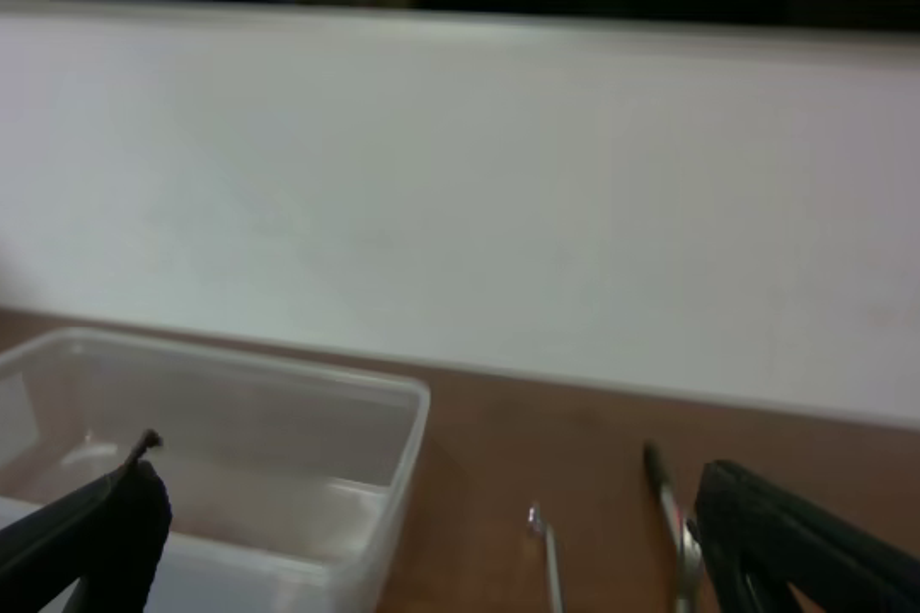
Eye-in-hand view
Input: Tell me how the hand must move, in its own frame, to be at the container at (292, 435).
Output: 4.2 in to the left; 8.0 in down; 11.0 in forward
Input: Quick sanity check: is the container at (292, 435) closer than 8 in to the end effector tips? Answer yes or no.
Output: no
